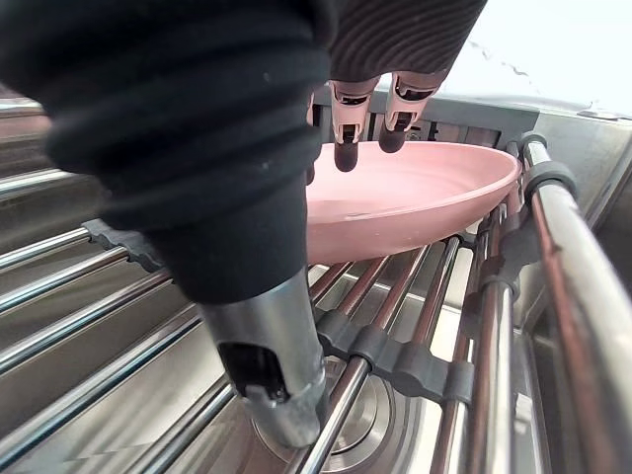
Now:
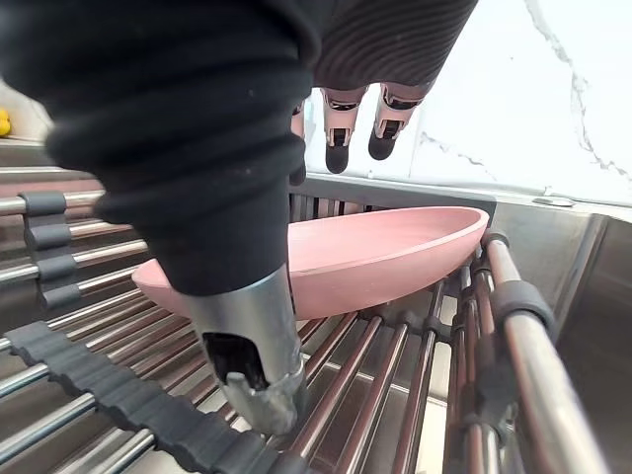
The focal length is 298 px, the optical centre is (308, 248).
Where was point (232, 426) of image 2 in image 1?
hidden
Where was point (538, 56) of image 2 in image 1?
out of view
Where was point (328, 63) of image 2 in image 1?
on the gripper
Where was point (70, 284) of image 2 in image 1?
hidden
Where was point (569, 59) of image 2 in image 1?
out of view
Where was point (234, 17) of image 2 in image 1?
on the gripper
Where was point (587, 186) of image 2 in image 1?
out of view
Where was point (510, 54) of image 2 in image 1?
out of view
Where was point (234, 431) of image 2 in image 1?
hidden
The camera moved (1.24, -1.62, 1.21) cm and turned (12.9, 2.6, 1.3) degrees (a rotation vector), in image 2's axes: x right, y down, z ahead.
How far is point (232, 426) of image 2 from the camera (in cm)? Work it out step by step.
In image 1: hidden, so can't triangulate
Depth by eye ≈ 11.3 cm
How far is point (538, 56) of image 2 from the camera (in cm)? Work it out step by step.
In image 1: out of view, so can't triangulate
Depth by eye ≈ 31.7 cm
